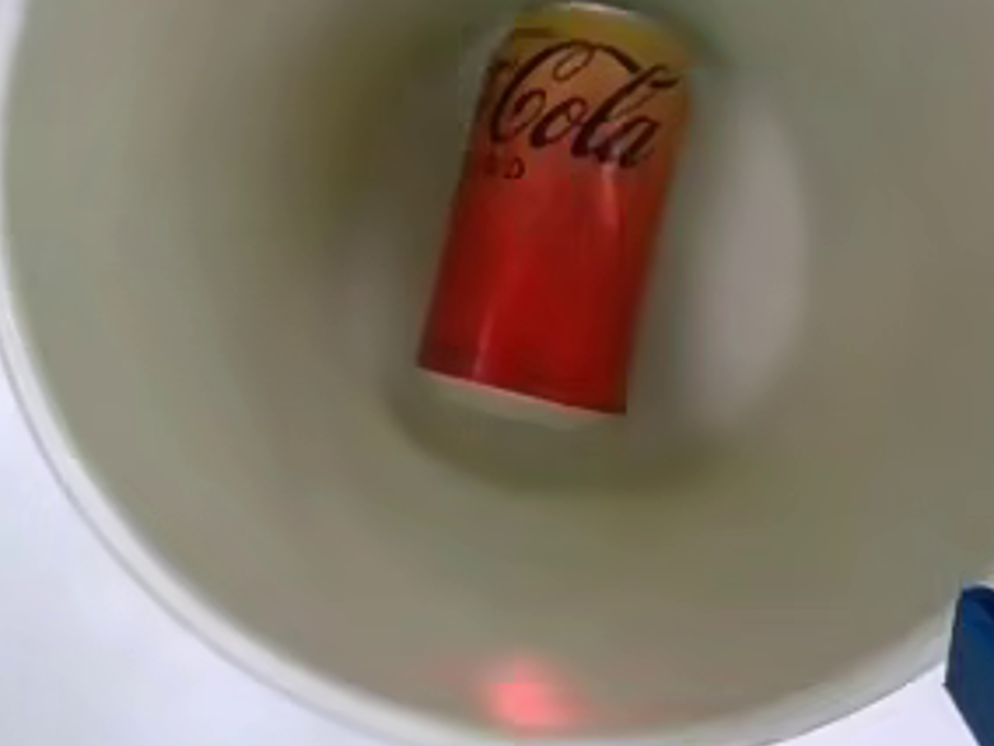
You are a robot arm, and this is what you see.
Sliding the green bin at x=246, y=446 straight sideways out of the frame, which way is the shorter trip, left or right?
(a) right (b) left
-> (b)
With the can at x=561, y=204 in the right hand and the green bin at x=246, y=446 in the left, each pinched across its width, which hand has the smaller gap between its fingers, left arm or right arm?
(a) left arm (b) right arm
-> (b)
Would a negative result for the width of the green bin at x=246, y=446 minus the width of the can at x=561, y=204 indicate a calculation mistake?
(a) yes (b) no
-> (a)
